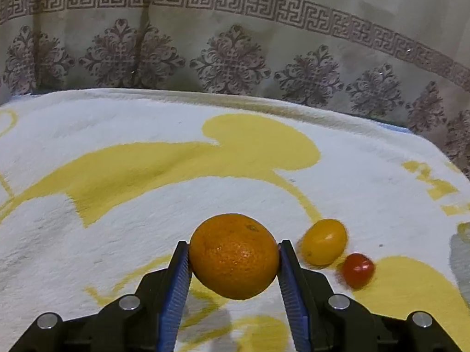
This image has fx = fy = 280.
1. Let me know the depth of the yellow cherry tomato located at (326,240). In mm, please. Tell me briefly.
Estimated at 209 millimetres.
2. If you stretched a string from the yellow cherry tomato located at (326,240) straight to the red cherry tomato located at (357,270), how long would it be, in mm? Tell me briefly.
It's about 36 millimetres.
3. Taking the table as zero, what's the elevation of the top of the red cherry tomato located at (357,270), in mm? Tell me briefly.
Its top is 23 millimetres up.
